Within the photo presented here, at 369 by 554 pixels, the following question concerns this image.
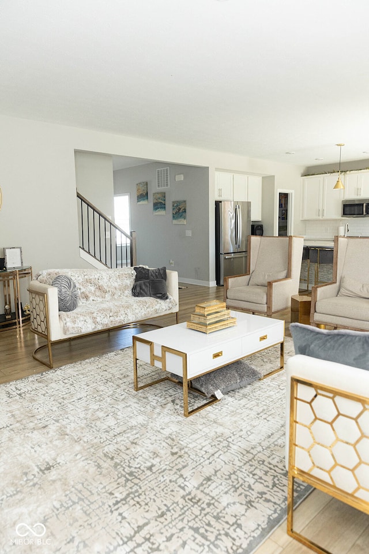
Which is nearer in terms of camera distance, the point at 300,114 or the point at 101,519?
the point at 101,519

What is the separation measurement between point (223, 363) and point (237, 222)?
5.89m

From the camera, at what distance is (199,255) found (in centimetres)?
824

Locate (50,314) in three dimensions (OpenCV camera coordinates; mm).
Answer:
(-1212, 342, 3525)

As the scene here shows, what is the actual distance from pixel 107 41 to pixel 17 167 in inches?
109

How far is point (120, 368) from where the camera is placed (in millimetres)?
3520

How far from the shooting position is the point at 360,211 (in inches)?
362

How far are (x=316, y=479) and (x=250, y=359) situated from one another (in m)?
2.15

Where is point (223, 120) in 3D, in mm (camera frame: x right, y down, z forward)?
(557, -2199, 5496)

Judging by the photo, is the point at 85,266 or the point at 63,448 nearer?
the point at 63,448

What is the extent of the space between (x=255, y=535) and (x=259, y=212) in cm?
876

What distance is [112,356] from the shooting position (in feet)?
12.6

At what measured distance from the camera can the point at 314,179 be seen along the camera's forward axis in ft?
33.1

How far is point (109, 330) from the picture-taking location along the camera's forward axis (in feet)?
15.9

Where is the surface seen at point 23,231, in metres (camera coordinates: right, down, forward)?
(-2.22, -0.63, 5.38)

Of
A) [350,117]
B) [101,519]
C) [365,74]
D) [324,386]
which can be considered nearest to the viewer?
[324,386]

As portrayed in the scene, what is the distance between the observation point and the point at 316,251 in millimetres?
6926

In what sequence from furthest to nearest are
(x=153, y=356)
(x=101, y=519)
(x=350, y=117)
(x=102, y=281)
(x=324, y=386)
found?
(x=350, y=117) > (x=102, y=281) > (x=153, y=356) > (x=101, y=519) > (x=324, y=386)

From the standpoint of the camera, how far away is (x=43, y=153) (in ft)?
17.9

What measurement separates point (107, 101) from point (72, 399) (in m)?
3.34

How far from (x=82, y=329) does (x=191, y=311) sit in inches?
89.1

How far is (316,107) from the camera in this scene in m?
4.95

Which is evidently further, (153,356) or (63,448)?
(153,356)
